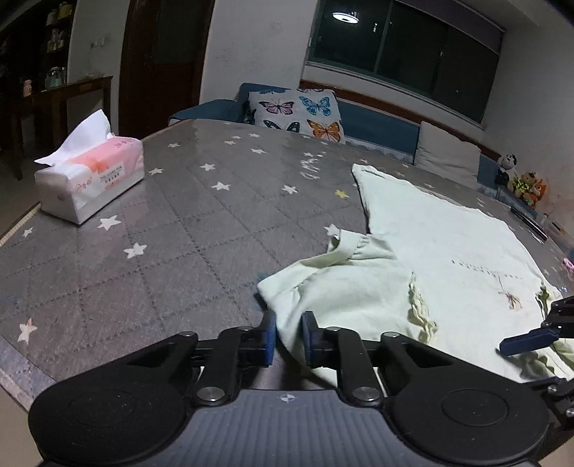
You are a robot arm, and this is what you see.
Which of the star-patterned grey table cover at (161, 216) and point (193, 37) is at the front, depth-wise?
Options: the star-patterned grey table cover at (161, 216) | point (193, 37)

the star-patterned grey table cover at (161, 216)

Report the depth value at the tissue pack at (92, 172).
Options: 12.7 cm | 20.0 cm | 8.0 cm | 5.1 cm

20.0 cm

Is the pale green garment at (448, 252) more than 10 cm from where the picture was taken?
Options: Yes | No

Yes

